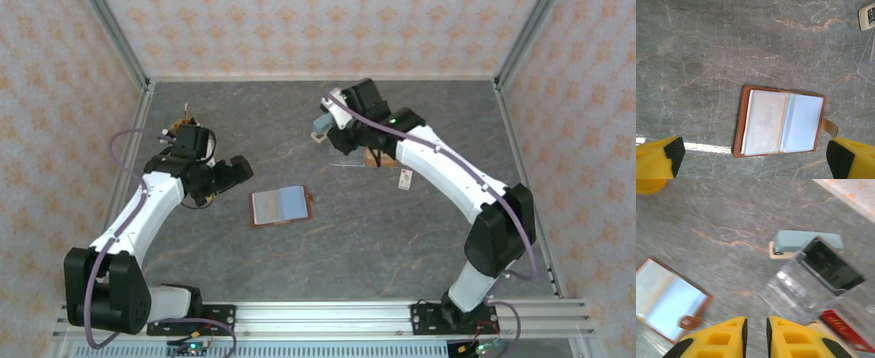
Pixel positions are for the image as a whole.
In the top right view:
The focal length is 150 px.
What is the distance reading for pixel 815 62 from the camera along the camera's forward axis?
0.805 feet

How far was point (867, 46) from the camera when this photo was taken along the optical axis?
11.45 inches

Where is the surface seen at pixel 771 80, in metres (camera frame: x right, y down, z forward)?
(0.027, -0.014, 0.219)

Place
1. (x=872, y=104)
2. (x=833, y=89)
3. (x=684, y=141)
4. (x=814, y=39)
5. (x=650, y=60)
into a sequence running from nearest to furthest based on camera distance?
(x=650, y=60) < (x=684, y=141) < (x=814, y=39) < (x=833, y=89) < (x=872, y=104)

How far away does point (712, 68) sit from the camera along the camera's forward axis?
18.3 cm

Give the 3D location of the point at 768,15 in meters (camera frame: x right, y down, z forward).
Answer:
(0.020, -0.102, 0.200)

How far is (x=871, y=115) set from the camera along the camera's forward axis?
33.5 centimetres

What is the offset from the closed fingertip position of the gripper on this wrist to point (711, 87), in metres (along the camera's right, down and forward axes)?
(-0.055, -0.038, 0.092)

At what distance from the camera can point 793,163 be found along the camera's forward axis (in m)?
0.263

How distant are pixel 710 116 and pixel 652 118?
65mm

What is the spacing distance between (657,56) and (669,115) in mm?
68

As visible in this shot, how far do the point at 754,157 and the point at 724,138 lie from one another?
62mm

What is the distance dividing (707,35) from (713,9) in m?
0.031

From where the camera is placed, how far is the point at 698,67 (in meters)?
0.177

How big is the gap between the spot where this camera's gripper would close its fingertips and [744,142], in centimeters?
12.1

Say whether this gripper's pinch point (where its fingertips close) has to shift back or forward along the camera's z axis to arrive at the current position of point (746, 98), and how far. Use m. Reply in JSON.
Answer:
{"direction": "forward", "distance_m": 0.109}

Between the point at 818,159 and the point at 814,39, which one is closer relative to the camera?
the point at 814,39

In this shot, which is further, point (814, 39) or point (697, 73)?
point (814, 39)

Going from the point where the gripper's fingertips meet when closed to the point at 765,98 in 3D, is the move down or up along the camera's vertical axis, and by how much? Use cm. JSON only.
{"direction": "up", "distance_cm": 2.2}

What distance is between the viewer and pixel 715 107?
19.2 cm

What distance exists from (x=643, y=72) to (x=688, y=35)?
0.062m

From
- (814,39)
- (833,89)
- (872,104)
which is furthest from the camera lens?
(872,104)

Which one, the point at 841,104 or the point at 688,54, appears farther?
the point at 841,104

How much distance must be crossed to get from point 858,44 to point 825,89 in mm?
113

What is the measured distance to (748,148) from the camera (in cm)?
21.0

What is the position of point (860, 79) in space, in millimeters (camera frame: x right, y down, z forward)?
(219, -23, 299)

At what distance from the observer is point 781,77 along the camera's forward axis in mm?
224
